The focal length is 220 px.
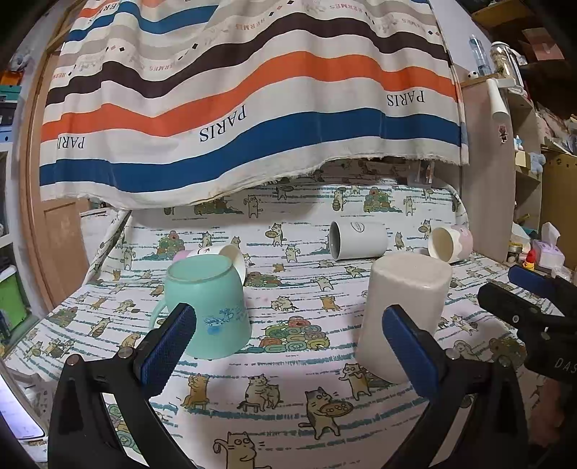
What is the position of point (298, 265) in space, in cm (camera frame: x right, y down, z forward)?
(2.1, 4.9, 43.6)

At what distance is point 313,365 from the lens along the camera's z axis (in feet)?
0.62

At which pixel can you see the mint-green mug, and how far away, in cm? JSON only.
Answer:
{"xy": [207, 307], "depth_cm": 18.4}

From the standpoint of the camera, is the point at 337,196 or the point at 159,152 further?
the point at 337,196

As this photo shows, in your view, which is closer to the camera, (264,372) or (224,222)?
(264,372)

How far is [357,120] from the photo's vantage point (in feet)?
1.32

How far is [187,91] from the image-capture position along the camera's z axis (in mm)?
372

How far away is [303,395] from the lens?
156mm

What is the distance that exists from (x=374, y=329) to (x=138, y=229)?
0.52 meters

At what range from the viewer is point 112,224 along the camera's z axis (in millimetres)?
395

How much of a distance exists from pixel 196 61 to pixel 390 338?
1.928 feet

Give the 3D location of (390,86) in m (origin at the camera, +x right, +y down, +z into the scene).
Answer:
(0.276, -0.413, 0.440)

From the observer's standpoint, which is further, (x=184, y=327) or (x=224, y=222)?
(x=224, y=222)

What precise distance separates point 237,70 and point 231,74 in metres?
0.02

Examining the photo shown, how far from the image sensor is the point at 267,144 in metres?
0.36

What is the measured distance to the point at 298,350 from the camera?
0.697ft

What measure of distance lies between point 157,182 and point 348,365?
0.45m

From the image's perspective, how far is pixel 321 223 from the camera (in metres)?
0.51
